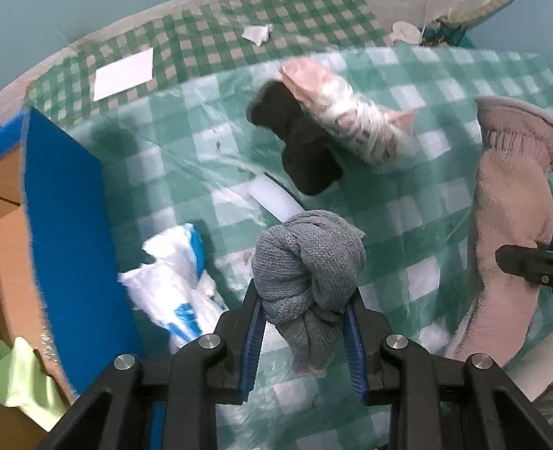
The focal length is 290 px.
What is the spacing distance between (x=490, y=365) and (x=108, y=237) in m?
0.269

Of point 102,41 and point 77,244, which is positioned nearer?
point 77,244

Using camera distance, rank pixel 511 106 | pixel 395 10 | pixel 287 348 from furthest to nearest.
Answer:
pixel 395 10 → pixel 287 348 → pixel 511 106

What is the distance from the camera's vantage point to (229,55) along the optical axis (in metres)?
0.637

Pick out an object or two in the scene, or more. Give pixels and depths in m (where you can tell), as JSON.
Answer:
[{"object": "knotted grey knit sock", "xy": [309, 271], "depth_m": 0.102}, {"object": "light green cloth", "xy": [16, 375]}, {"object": "blue-edged cardboard box", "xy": [63, 224], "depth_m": 0.156}, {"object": "green checked table cover", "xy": [419, 195], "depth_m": 0.243}, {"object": "white tube", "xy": [274, 201], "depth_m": 0.228}, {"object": "white paper", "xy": [123, 73], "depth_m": 0.634}]

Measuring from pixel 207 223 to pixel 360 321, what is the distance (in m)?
0.171

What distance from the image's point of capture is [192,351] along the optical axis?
76 mm

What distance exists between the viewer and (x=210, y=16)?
642 millimetres

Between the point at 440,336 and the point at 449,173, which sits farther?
the point at 449,173

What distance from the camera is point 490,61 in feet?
0.907

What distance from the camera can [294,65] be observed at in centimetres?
21.0

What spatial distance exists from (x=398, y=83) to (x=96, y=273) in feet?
1.097

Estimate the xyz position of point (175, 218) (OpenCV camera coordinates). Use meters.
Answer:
(-0.086, -0.005, 0.235)

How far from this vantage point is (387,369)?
2.77 inches

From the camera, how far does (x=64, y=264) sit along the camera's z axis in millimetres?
146

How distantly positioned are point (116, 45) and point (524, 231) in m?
0.960

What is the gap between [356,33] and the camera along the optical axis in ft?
2.162

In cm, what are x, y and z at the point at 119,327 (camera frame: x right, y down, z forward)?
(-12.3, 7.9, 18.9)
